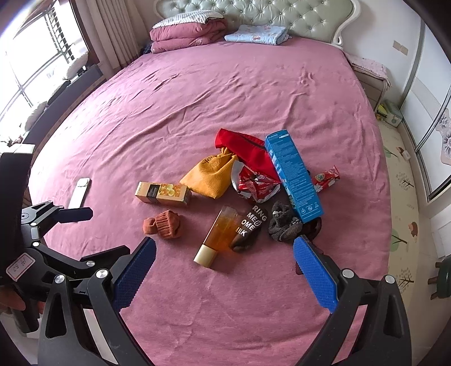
Q: What is the longest dimension of the red candy wrapper seen at x=256, y=187 (millimetres)?
A: 90 mm
Q: What's the red candy wrapper seen at x=256, y=187's width (millimetres)?
A: 52 mm
Q: How far does the camera sit from the red candy wrapper seen at x=256, y=187 (millimetres)?
A: 315 mm
